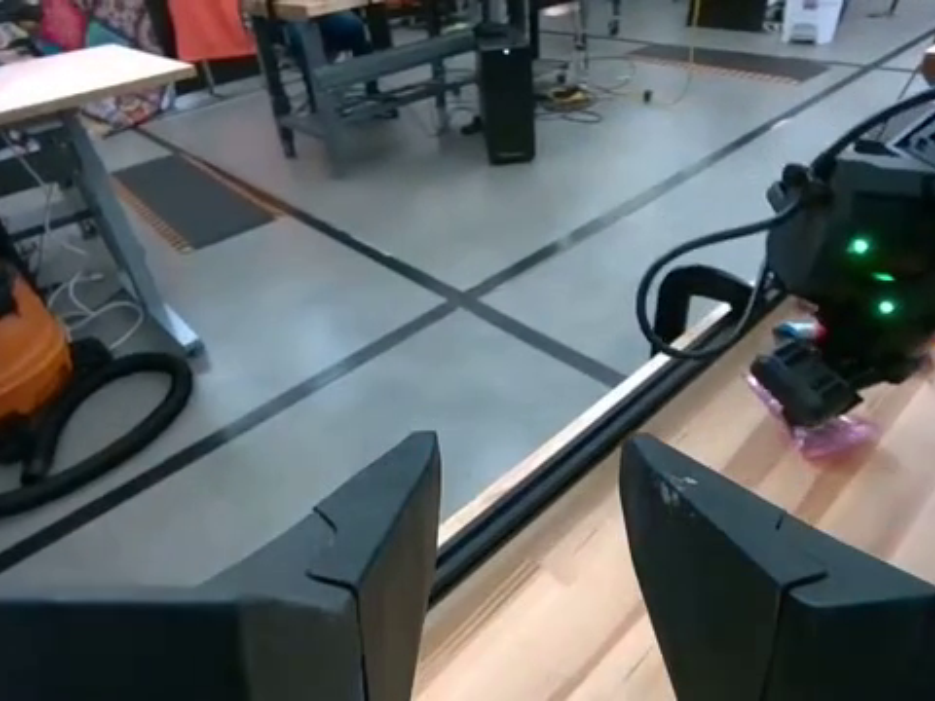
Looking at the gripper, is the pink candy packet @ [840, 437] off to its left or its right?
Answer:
right
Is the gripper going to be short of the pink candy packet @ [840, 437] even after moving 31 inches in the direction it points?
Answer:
nope
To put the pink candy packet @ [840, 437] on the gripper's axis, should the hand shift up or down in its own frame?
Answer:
down
